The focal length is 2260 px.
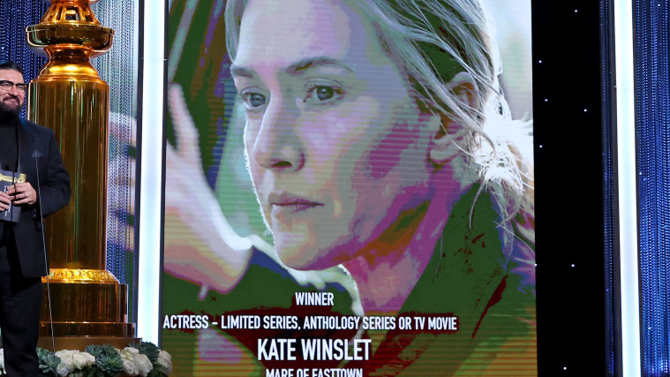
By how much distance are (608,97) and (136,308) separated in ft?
10.6

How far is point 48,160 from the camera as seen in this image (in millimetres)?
7469

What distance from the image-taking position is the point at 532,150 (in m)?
12.5

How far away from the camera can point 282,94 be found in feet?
39.4

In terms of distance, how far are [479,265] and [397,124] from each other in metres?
0.89

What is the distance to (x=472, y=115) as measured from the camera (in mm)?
12413

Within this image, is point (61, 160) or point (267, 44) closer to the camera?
point (61, 160)

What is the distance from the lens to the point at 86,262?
886 centimetres

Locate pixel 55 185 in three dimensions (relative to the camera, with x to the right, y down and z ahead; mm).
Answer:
(-923, -9, 7438)

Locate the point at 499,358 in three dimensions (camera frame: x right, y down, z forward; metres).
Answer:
(0.90, 0.94, 12.41)

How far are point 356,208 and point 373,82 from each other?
27.6 inches

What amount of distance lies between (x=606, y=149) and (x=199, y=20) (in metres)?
2.58

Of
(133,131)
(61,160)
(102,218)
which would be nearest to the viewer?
(61,160)

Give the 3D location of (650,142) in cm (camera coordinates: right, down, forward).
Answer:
(181, -26, 1295)

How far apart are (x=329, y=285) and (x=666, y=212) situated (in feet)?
7.21

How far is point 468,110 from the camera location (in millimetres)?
12413

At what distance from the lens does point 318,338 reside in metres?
11.9

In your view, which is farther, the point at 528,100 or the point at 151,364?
the point at 528,100

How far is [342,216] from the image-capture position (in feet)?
39.6

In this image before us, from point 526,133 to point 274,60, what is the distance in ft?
5.06

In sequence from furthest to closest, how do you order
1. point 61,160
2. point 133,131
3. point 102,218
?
point 133,131
point 102,218
point 61,160

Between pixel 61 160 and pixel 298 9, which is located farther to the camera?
pixel 298 9

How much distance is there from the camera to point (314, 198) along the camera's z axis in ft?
39.5
